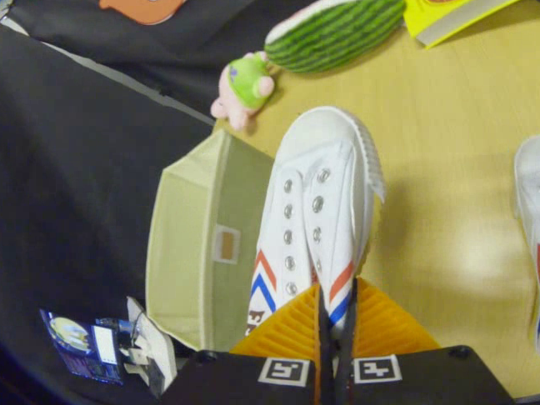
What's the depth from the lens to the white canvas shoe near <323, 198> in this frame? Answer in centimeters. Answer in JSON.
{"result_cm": 13.6}

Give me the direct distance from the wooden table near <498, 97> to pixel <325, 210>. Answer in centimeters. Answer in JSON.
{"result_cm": 30.5}

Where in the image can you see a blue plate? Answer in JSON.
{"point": null}

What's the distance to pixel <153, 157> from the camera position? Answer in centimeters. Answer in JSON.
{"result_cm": 100.1}

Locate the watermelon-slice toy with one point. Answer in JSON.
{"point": [335, 28]}

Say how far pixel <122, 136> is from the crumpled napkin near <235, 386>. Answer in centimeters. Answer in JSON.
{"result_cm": null}

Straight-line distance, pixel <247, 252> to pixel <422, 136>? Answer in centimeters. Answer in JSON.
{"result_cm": 27.1}

